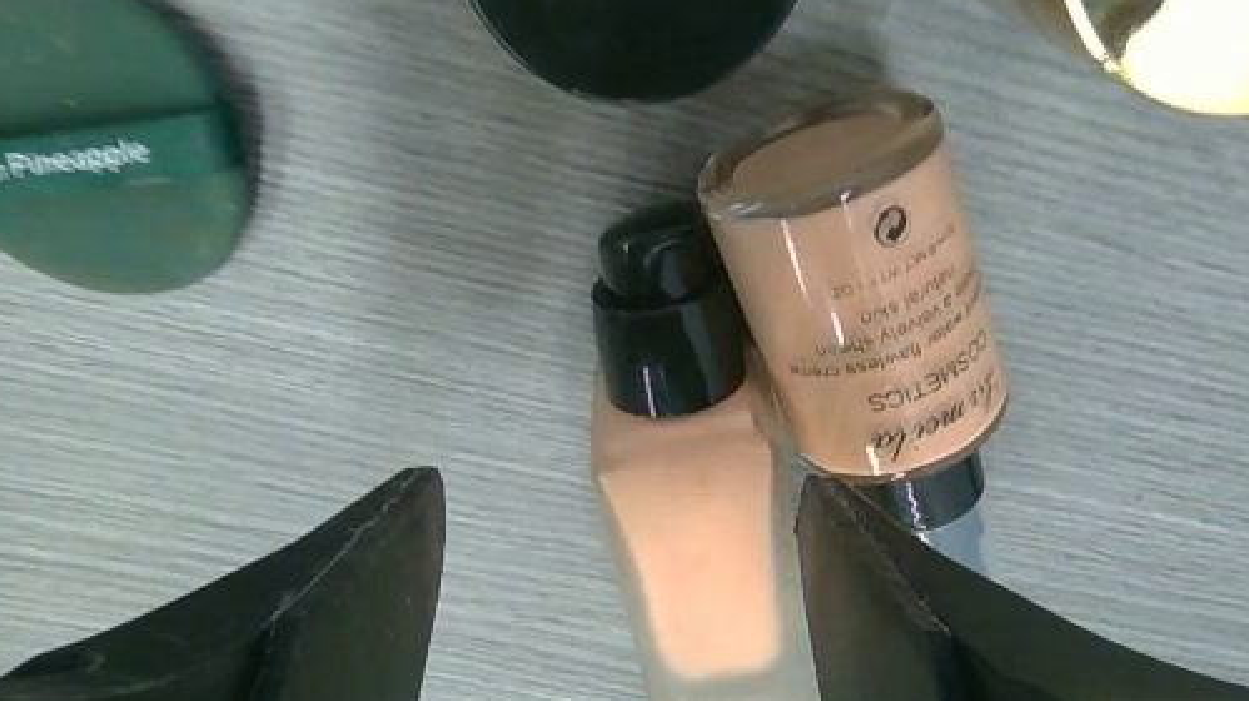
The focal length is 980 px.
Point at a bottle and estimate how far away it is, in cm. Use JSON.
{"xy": [694, 484], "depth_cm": 15.9}
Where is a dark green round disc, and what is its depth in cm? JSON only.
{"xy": [83, 133], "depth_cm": 14.7}
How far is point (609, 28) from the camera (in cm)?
12.0
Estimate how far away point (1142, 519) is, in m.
0.205
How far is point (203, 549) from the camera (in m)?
0.205
